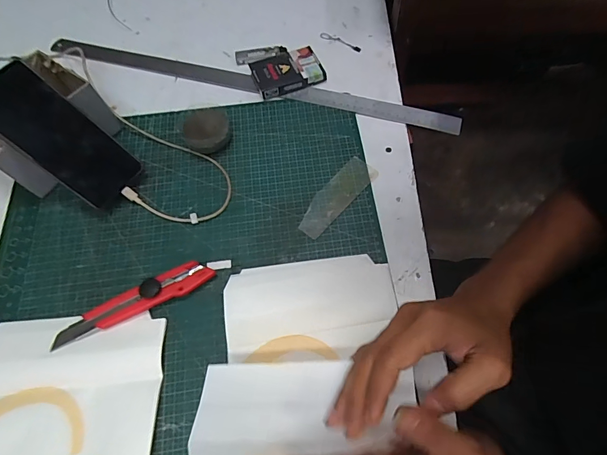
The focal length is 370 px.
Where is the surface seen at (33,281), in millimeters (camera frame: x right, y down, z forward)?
(-304, 62, 447)

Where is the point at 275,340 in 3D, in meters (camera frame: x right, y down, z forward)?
(-0.028, 0.117, 0.384)

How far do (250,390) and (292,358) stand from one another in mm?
76

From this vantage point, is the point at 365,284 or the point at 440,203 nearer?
the point at 365,284

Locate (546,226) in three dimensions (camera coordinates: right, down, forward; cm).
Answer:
(25.1, -0.1, 36.1)

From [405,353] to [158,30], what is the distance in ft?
2.148

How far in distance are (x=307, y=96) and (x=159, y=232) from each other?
0.276 m

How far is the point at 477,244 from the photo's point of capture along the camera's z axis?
3.631 feet

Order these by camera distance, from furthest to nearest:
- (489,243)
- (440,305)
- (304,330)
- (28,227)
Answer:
(489,243), (28,227), (304,330), (440,305)

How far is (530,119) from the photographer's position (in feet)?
3.993

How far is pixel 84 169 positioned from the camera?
457 millimetres

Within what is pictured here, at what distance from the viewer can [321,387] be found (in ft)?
0.965

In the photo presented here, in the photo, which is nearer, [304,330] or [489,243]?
[304,330]

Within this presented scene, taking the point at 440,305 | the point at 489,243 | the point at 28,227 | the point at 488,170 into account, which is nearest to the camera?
the point at 440,305

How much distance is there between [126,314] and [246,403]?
18.6cm

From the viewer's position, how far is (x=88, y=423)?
14.44 inches

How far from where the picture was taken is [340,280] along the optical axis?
410 mm

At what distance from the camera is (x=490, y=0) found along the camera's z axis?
504 millimetres

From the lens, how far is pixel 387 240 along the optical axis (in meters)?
0.436

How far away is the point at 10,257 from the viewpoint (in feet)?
1.535

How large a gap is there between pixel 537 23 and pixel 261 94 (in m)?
0.439

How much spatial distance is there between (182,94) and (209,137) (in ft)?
0.474

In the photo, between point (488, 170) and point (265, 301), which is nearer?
point (265, 301)
